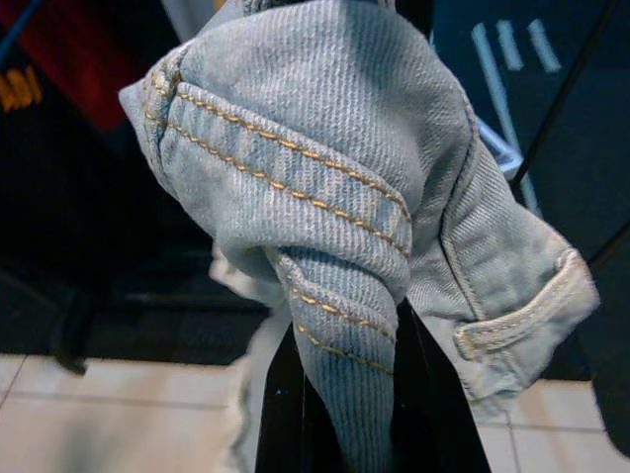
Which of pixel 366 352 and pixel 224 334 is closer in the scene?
pixel 366 352

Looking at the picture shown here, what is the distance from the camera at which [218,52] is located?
7.3 cm

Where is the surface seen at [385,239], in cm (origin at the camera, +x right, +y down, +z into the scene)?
(1.1, 0.0, 6.4)

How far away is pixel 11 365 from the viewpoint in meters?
0.86

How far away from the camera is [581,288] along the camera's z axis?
0.403 ft

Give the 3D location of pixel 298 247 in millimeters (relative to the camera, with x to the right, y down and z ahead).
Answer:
(-3, 2, 66)

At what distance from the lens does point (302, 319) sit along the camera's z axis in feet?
0.21

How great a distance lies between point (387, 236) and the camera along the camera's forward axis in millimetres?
65

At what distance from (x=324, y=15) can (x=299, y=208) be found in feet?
0.11

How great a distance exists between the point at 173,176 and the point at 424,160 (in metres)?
0.05

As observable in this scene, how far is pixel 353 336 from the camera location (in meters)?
0.06

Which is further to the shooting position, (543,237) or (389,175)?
(543,237)

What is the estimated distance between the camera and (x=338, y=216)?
63mm

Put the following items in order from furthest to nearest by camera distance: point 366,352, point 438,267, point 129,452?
point 129,452 > point 438,267 > point 366,352

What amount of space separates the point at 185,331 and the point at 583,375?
2.724 ft

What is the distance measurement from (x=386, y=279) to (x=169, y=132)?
0.163ft

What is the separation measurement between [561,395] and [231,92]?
94.1cm

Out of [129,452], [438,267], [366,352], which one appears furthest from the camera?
[129,452]

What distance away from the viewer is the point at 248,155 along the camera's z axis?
0.221ft

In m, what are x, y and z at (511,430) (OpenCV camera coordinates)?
(0.373, 0.368, 0.757)

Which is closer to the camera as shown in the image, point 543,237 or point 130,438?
point 543,237

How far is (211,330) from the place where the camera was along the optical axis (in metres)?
0.87
